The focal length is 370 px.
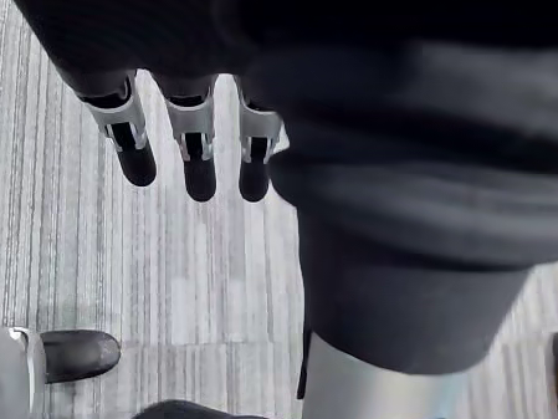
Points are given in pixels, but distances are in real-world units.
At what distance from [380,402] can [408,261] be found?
0.100 feet

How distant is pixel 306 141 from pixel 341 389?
0.048 meters

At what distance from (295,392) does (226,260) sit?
258mm

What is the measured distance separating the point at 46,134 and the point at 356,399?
23.08 inches

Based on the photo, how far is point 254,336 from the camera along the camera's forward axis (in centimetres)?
60.9

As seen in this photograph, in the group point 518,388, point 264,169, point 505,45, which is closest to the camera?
point 505,45

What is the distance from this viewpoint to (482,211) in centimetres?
5.8

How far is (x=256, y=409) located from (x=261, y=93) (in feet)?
2.045

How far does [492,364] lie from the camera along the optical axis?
902 mm

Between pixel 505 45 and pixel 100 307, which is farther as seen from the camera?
pixel 100 307

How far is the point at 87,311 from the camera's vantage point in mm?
503

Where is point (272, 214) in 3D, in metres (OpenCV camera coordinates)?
(-0.012, 0.010, 0.677)

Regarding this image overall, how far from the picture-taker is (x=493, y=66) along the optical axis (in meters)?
0.052

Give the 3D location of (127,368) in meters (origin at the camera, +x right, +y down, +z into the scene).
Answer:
(-0.215, 0.225, 0.510)

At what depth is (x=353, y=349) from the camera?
0.069 m

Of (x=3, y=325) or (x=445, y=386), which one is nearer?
(x=445, y=386)

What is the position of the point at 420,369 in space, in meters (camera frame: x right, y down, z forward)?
(0.026, 0.029, 0.067)

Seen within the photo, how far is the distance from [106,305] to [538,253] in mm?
551

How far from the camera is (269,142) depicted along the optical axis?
6.19 inches

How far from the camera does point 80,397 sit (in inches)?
18.79

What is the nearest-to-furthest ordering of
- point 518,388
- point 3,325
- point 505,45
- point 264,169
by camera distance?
point 505,45 < point 264,169 < point 3,325 < point 518,388

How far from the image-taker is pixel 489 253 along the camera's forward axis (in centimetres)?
5.8

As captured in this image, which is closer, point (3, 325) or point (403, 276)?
point (403, 276)
